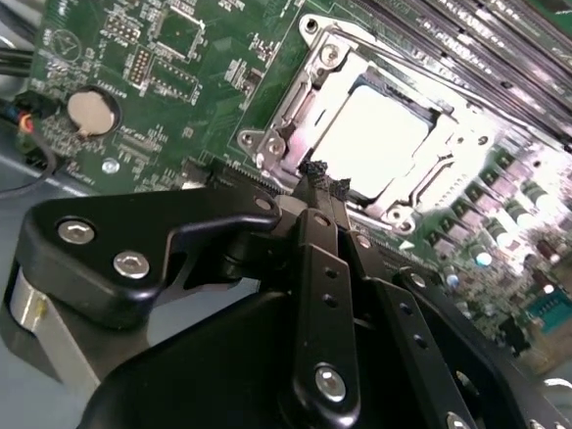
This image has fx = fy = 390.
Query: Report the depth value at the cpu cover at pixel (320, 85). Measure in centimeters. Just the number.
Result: 16.4
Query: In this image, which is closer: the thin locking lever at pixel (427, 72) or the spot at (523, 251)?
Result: thin locking lever at pixel (427, 72)
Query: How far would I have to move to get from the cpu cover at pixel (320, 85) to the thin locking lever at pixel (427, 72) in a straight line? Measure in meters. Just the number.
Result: 0.045
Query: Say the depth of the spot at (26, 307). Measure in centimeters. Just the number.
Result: 7.4
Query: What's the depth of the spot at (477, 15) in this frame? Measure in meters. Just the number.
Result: 0.151
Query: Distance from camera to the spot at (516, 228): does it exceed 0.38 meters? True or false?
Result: False.
